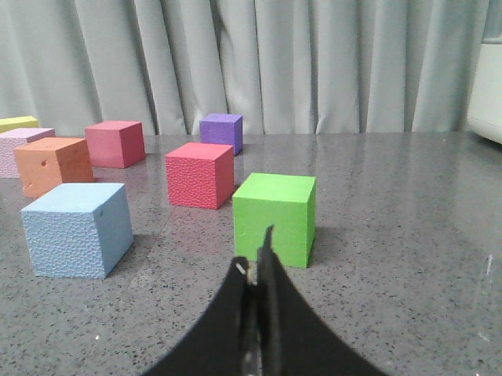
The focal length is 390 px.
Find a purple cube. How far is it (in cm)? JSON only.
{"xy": [220, 128], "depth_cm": 61.3}
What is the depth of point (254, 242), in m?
0.32
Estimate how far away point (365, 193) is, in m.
0.47
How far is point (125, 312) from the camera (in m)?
0.27
